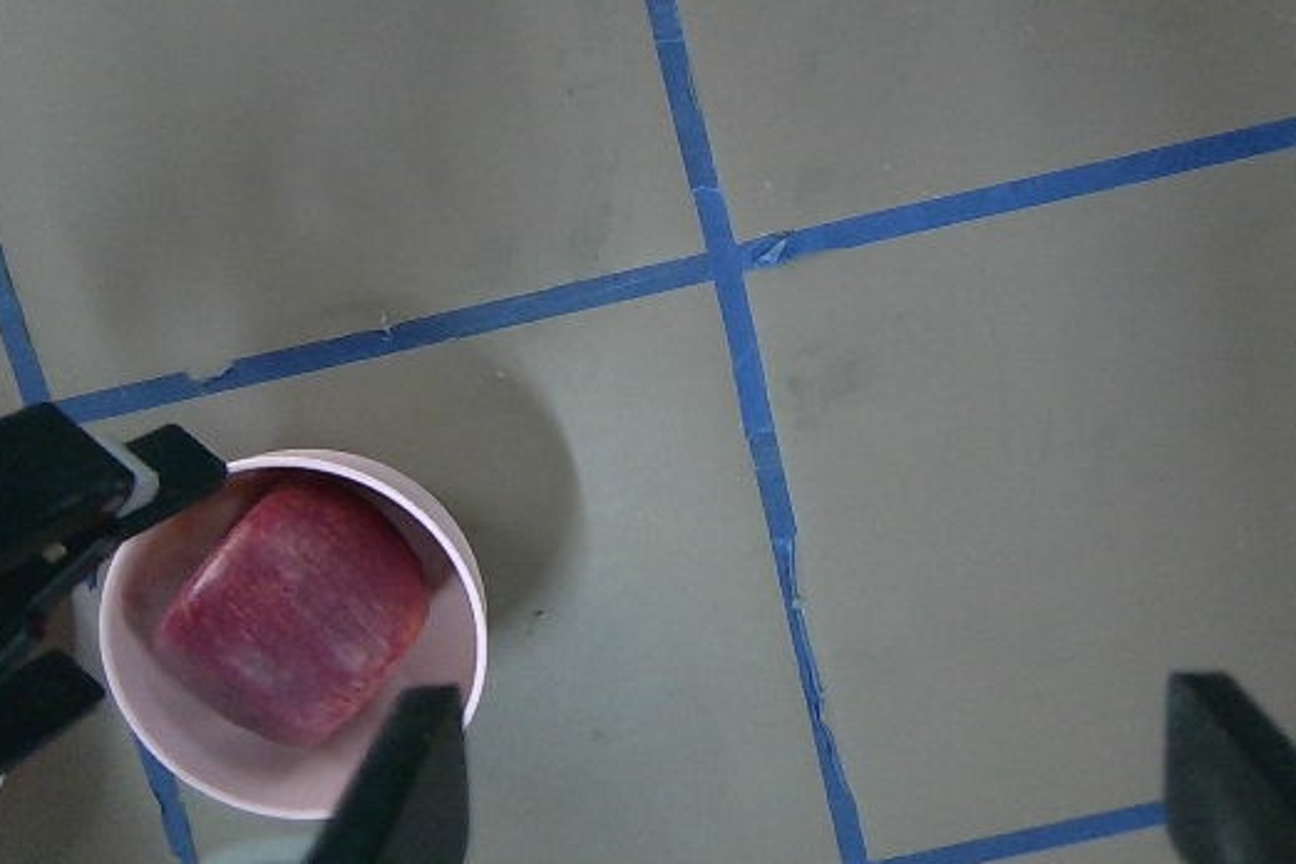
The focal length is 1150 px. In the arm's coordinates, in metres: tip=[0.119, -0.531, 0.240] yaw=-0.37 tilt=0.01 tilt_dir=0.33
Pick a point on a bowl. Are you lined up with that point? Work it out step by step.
Bowl: pixel (266, 778)
Going straight down, the gripper lands at: (756, 393)
Gap right in the image: about -0.160 m
Gap up in the image: about -0.113 m
Image right, in the arm's axes = (cos(yaw), sin(yaw)) = (cos(-0.37), sin(-0.37)) = (0.932, -0.362)
Image up, in the arm's axes = (-sin(yaw), cos(yaw)) = (0.362, 0.932)
Move = gap right * image right + gap up * image up = -0.160 * (0.932, -0.362) + (-0.113) * (0.362, 0.932) = (-0.190, -0.047) m
Goal = tip + move = (0.119, -0.531) + (-0.190, -0.047) = (-0.071, -0.578) m
Length of the move = sqrt((-0.190)^2 + (-0.047)^2) = 0.196 m
Lined up (within 0.02 m)? 0.196 >= 0.02, so no
